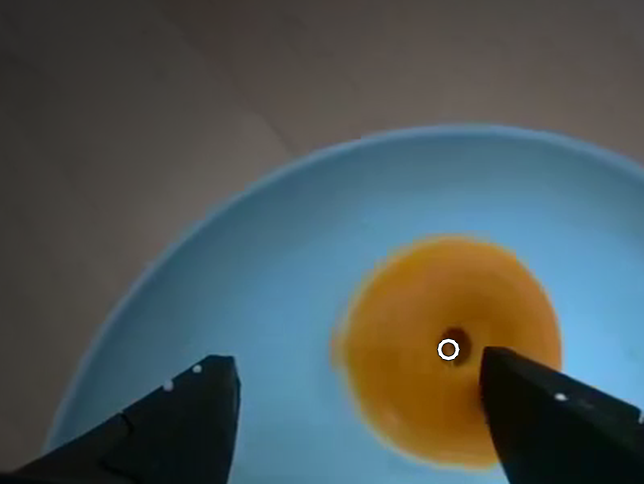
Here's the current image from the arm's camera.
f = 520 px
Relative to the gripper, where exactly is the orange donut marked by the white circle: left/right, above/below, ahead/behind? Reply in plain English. In gripper coordinates, the offset from the fingertips to the orange donut marked by the white circle is 1.9 cm right, 0.3 cm up and 0.5 cm forward.
